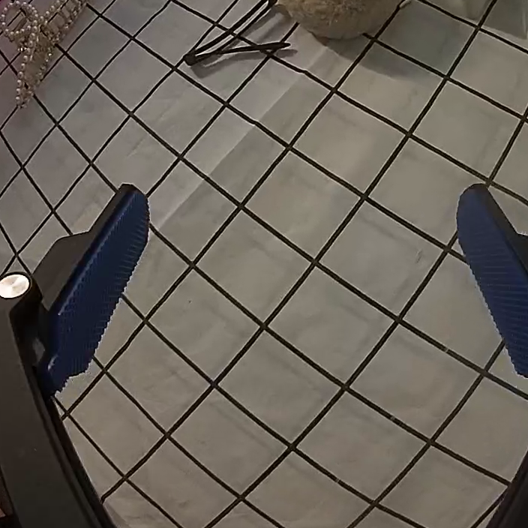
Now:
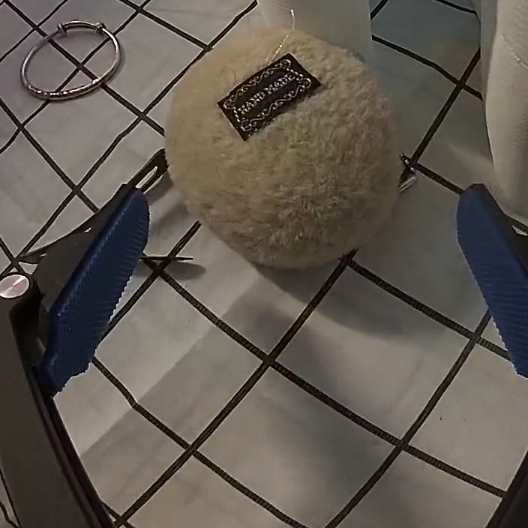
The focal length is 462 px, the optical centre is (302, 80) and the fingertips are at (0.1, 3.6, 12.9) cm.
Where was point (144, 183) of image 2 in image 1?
[259, 12]
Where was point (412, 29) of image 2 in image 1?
out of view
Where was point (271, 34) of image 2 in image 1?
out of view
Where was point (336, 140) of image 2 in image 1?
out of view
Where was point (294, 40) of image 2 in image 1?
out of view
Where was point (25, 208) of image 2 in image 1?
[181, 39]
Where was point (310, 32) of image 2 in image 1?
out of view
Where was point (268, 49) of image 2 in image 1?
out of view
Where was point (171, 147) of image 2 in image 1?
out of view
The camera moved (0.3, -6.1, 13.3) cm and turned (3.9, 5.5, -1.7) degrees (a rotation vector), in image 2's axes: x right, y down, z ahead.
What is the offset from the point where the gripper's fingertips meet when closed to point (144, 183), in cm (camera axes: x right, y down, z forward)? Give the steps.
Same point in image 1: (259, 12)
Lens distortion: significant, but it mostly cancels in the depth
With the camera's turn undone = (259, 12) rotated by (-3.9, -5.5, 1.7) degrees = (216, 41)
Shift in y = 41 − 183 = -142 px
Pixels from centre = 41 − 80 = -39 px
Depth = (focal length × move down − pixels from centre × move ahead) ÷ shift = (462 × (-6.1) − (-39) × 13.3) ÷ (-142) = (-2818.2 − (-518.7)) ÷ (-142) = -2299.5 ÷ (-142) = 16.2 cm
Right of the camera ≈ -5.9 cm
Down from the camera ≈ 3.8 cm
Offset = (right, down, depth) − fingertips = (-5.9, 3.8, 16.2) − (0.1, 3.6, 12.9) = (-6.0, 0.2, 3.3) cm
Between the fingers? no
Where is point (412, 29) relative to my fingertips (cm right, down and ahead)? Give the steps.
Same point in image 1: out of view, so can't triangulate
Depth ≈ 18.7 cm
Right of the camera = (x − centre x) × depth ÷ focal length = (412 − 302) × 18.7 ÷ 462 = 4.5 cm
Down from the camera = (y − centre y) × depth ÷ focal length = (29 − 80) × 18.7 ÷ 462 = -2.1 cm
Offset = (right, down, depth) − fingertips = (4.5, -2.1, 18.7) − (0.1, 3.6, 12.9) = (4.4, -5.7, 5.8) cm
Between the fingers? no
